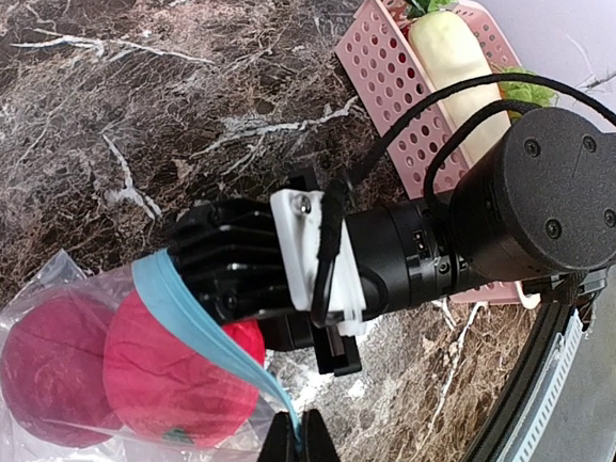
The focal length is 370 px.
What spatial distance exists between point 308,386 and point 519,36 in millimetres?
684

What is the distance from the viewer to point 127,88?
231mm

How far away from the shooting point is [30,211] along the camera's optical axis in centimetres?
18.5

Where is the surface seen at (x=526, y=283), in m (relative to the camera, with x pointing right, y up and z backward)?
(0.131, -0.031, -0.191)

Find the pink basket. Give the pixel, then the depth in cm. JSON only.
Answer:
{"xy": [379, 69], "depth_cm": 28.8}

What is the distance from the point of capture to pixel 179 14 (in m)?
0.263

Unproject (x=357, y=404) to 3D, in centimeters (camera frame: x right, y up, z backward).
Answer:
(3.8, -13.2, -25.6)

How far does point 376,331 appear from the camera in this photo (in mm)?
277

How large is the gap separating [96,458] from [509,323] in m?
0.402

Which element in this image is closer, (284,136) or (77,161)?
(77,161)

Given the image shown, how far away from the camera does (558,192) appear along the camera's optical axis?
0.328 feet

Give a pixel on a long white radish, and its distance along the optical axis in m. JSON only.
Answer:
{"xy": [459, 64], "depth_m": 0.239}

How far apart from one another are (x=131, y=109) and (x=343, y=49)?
0.649ft

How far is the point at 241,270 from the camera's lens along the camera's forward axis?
0.093 meters

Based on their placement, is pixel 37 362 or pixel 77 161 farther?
pixel 77 161

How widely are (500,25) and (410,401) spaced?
0.658 m

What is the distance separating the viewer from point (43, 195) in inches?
7.52

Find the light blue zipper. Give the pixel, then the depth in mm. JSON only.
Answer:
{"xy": [198, 320], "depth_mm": 91}

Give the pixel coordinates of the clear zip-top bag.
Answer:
[21,315]

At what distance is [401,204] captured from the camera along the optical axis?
174mm

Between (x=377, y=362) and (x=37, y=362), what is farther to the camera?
(x=377, y=362)
